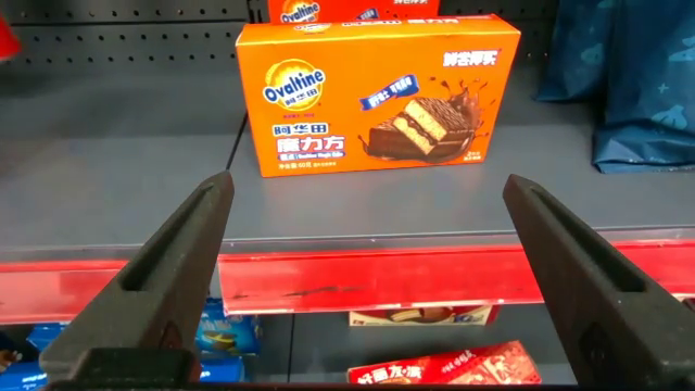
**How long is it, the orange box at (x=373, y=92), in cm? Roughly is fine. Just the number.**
17

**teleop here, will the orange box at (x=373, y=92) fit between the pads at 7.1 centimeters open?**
No.

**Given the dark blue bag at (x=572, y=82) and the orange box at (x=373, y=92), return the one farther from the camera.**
dark blue bag

